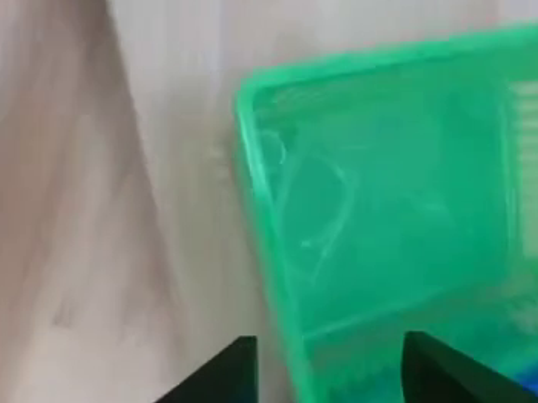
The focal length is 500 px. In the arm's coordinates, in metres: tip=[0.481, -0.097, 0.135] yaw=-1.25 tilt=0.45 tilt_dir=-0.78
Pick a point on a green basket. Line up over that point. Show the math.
Green basket: pixel (449, 163)
Spot straight below the gripper: (209, 278)
Offset right in the picture ≈ 0.117 m
Offset up in the picture ≈ 0.048 m
Picture right, in the arm's axes = (cos(yaw), sin(yaw)) = (cos(-1.25), sin(-1.25)) = (0.315, -0.949)
Picture up, in the arm's axes = (-sin(yaw), cos(yaw)) = (0.949, 0.315)
Move = offset right × picture right + offset up × picture up = 0.117 × (0.315, -0.949) + 0.048 × (0.949, 0.315) = (0.082, -0.096) m
New position = tip + move = (0.481, -0.097) + (0.082, -0.096) = (0.563, -0.193) m
Distance to move = √(0.082² + (-0.096)²) = 0.126 m
Lined up before moving (within 0.02 m)? 0.126 ≥ 0.02, so no
